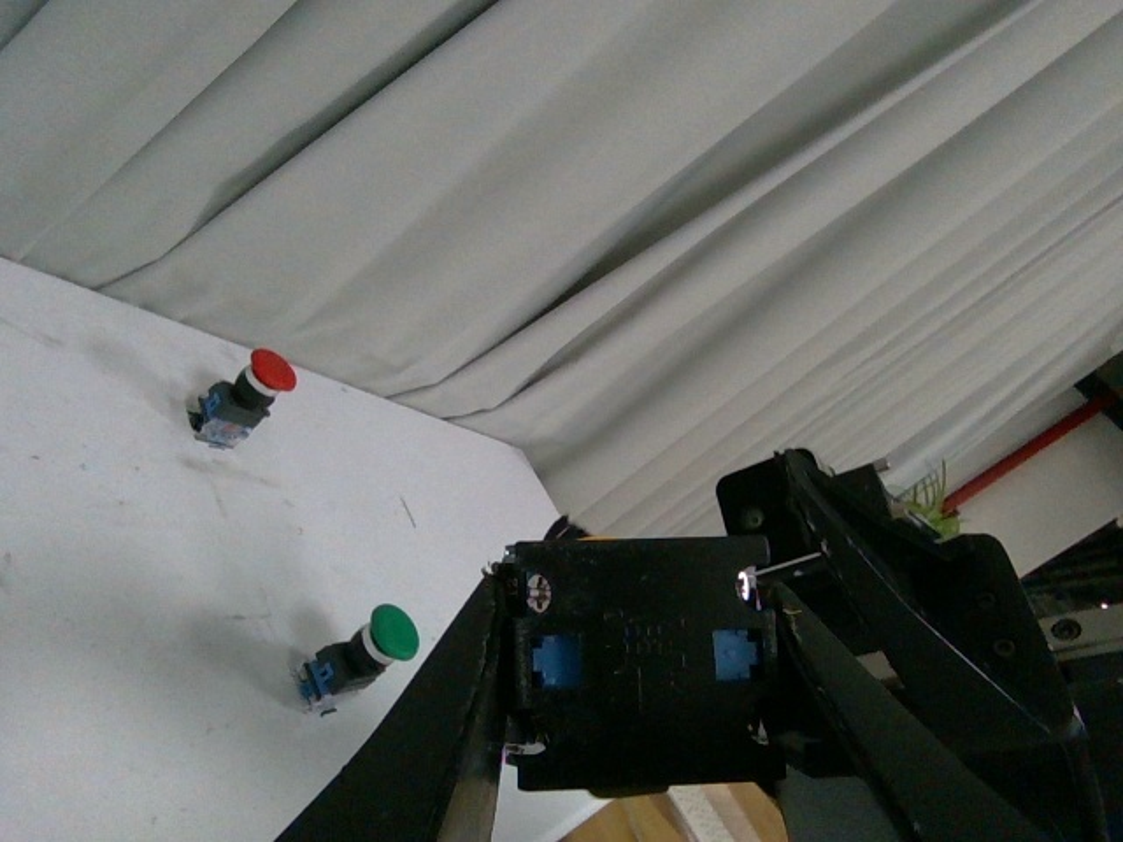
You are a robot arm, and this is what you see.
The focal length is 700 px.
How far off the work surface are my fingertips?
Approximately 29.9cm.
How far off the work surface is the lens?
Approximately 32.9cm.
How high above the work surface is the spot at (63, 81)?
Approximately 14.5cm.
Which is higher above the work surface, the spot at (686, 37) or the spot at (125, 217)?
The spot at (686, 37).
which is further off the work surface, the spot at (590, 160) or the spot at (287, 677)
The spot at (590, 160).
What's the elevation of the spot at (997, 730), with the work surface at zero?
Approximately 32.8cm.
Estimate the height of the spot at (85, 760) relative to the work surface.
Approximately 0.0cm.
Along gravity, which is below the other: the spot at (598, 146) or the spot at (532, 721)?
The spot at (532, 721).
